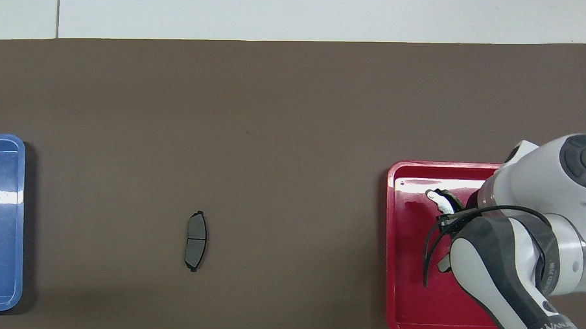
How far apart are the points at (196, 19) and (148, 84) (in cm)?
17.1
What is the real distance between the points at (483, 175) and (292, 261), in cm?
40.1
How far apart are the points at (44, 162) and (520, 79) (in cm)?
95.8
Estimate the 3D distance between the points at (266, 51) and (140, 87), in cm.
26.3
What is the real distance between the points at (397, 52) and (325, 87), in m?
0.16
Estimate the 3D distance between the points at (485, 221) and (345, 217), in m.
0.37
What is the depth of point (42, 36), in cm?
90.5
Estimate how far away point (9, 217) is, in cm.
85.0
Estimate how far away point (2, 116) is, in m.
0.88
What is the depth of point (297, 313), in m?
0.84
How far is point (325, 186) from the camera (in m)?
0.87
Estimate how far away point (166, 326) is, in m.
0.84
